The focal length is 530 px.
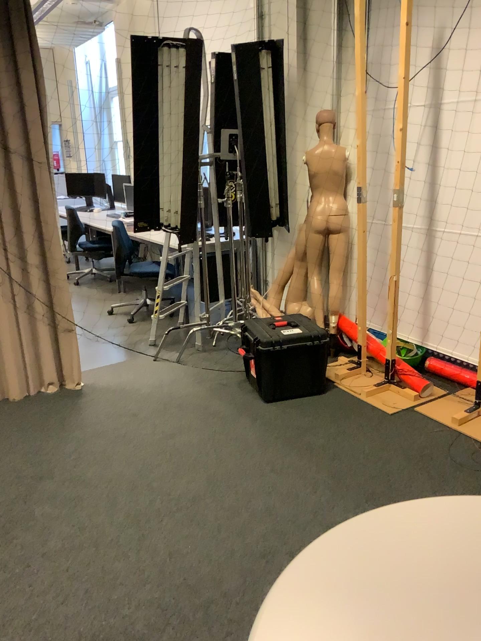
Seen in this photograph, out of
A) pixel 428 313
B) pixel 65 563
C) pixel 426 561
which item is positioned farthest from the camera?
pixel 428 313

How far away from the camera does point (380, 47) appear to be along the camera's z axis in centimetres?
353

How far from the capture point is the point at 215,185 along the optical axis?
4.32 meters

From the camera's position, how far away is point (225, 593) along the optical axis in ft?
6.18

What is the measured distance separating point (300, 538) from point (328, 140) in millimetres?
2691

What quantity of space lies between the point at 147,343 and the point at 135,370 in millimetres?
531

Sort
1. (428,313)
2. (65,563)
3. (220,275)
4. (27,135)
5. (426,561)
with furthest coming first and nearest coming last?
1. (220,275)
2. (428,313)
3. (27,135)
4. (65,563)
5. (426,561)

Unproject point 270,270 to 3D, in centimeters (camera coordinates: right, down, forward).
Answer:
(27, -37, 462)

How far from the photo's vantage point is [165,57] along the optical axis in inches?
138

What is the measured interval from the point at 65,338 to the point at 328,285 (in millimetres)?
1894

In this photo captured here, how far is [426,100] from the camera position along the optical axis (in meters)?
3.29

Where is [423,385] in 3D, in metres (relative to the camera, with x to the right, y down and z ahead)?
(1.17, 0.46, 3.38)

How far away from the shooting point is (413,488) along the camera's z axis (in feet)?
7.99

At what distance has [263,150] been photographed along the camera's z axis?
3697mm

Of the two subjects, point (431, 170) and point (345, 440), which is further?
point (431, 170)

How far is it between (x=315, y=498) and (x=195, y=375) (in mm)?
1568

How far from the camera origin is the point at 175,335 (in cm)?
448

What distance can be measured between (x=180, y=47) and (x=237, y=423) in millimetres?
2457

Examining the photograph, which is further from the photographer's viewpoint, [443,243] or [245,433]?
[443,243]

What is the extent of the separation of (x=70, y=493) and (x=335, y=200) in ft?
8.37

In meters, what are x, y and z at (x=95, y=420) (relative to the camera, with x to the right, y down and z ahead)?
(-0.85, 0.63, 3.14)

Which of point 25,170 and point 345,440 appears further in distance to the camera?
point 25,170

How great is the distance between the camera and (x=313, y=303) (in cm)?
406
